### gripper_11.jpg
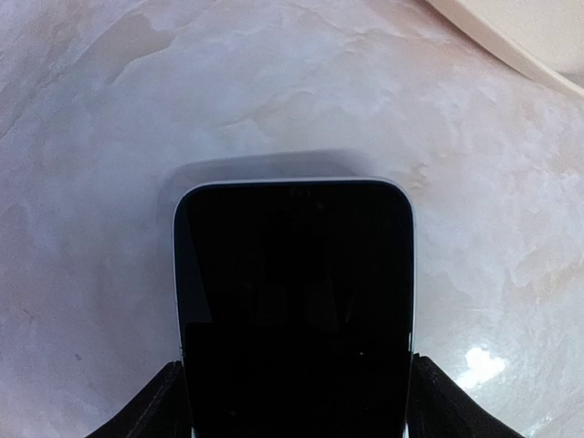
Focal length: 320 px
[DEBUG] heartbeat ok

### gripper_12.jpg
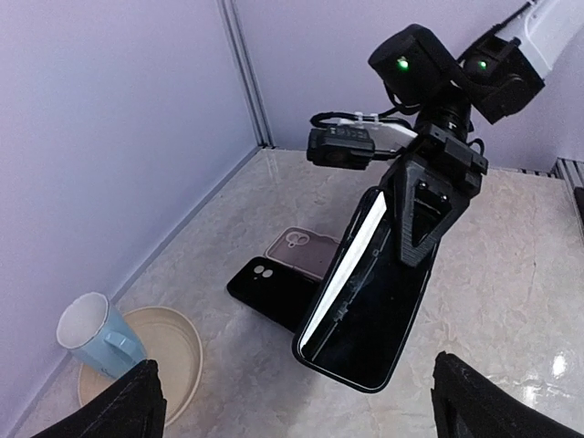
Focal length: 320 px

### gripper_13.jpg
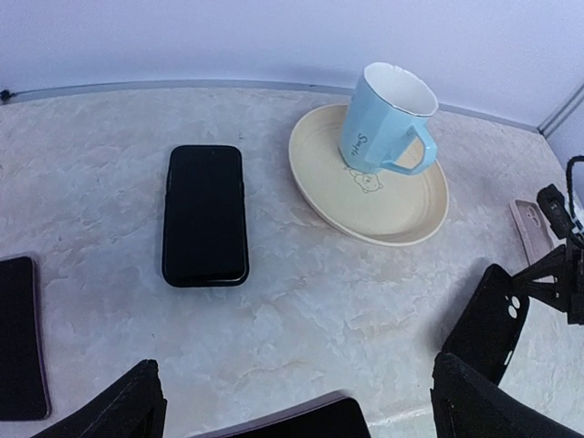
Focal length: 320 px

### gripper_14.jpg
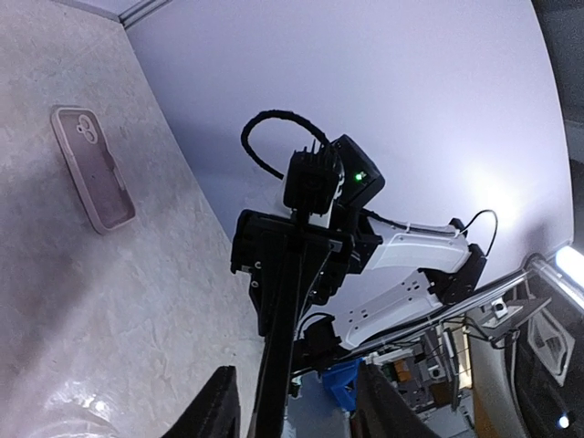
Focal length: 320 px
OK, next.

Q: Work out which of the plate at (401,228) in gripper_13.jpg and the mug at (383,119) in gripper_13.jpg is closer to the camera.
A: the mug
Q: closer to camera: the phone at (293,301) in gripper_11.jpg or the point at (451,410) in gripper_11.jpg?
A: the point at (451,410) in gripper_11.jpg
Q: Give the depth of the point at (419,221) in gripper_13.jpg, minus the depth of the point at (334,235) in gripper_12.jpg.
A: -15.3cm
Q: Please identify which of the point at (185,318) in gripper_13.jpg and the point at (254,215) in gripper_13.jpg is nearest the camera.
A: the point at (185,318) in gripper_13.jpg
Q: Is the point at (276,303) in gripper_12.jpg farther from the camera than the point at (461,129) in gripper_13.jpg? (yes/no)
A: no
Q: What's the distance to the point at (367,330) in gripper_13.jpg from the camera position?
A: 28.2cm
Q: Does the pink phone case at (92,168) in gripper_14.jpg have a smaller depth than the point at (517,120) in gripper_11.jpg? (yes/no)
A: no
